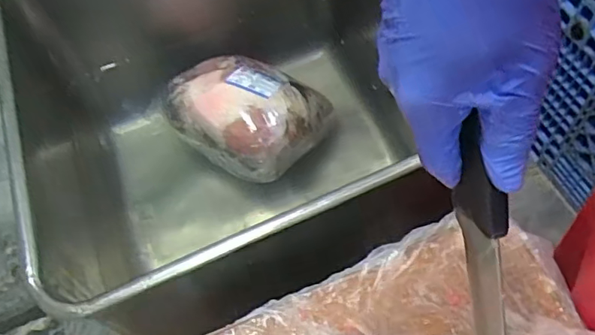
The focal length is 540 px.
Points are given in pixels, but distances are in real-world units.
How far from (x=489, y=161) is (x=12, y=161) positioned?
0.63m

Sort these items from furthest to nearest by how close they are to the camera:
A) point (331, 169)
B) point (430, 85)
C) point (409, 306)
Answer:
point (331, 169), point (409, 306), point (430, 85)

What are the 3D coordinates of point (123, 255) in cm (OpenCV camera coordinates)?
(-34.9, 17.6, 108.8)

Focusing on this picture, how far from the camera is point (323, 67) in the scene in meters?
1.21

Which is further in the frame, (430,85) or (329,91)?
(329,91)

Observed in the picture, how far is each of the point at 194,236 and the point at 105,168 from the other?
245mm

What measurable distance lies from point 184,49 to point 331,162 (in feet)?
1.70

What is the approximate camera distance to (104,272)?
1046 millimetres

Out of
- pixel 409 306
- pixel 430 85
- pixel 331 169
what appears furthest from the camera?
pixel 331 169

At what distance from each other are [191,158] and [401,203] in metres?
0.47

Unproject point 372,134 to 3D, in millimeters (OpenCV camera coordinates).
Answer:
(161, -72, 1171)

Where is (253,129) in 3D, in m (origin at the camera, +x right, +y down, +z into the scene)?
(-0.086, -0.074, 1.059)

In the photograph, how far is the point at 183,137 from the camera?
1095mm

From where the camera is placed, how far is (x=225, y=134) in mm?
1059

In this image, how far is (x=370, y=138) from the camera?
1.17 m

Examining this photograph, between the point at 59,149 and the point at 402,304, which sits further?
the point at 59,149

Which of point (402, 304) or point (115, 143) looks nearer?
point (402, 304)

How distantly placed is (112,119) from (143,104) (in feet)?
0.27

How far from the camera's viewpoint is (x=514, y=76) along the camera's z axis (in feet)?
0.79

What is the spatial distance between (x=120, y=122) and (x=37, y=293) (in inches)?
31.18

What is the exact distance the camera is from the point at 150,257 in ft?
3.63

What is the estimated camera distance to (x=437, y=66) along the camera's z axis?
24.3 cm

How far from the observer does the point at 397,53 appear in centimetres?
26.1
